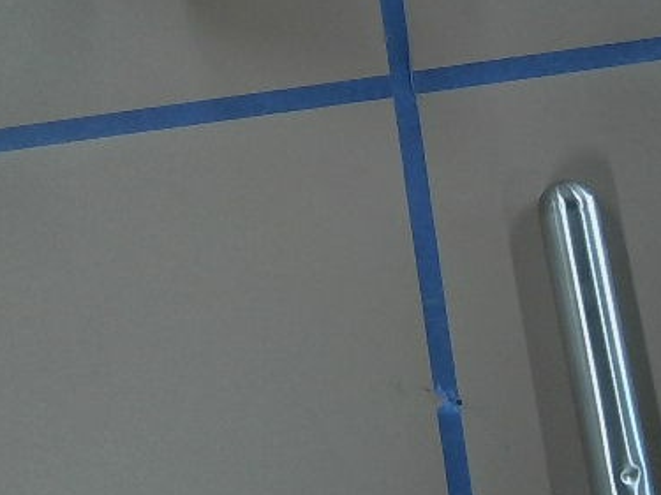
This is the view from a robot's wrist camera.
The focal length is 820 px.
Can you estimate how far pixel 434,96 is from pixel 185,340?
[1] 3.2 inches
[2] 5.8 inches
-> 2
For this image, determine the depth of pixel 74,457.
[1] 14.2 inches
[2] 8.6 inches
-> 1
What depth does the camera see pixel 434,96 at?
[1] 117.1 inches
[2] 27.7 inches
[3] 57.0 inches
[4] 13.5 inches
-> 4
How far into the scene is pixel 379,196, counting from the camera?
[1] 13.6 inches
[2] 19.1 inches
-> 1
